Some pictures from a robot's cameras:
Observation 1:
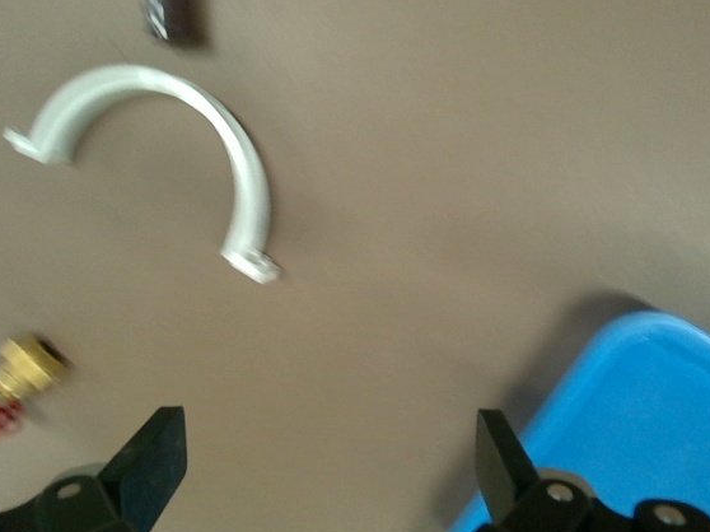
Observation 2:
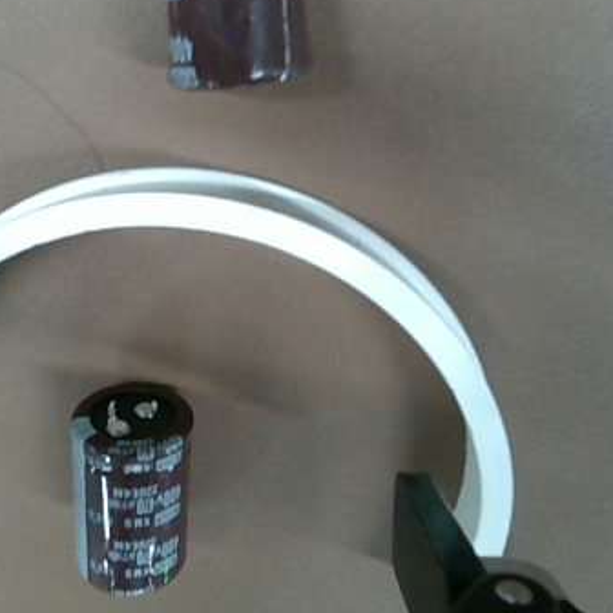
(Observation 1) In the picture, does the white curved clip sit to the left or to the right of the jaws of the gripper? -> left
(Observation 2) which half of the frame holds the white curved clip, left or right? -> left
